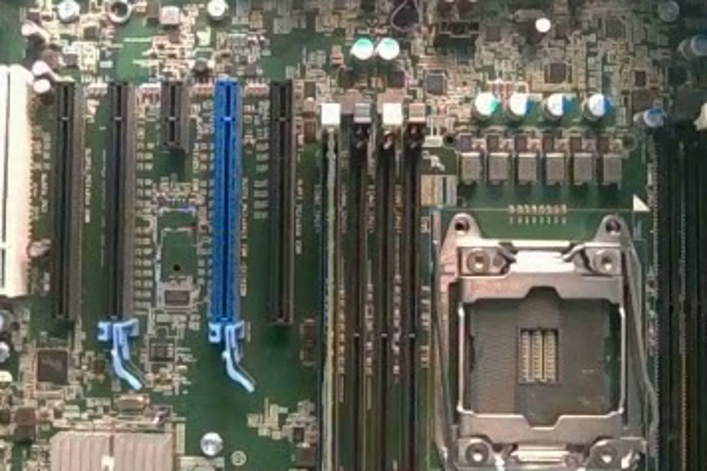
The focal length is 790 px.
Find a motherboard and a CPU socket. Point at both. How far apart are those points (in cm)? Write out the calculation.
Motherboard: at (429, 249), depth ≈ 29.5 cm
CPU socket: at (541, 368), depth ≈ 29.0 cm
Gap in the image plane ≈ 6.0 cm
Depth gap = 29.5 - 29.0 = 0.5 cm
Total distance = √(gap in the image plane² + depth gap²) = √(6.0² + 0.5²) = 6.0 cm
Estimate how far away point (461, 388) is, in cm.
28.7
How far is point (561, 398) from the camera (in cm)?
28.8
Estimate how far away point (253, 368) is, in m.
0.30
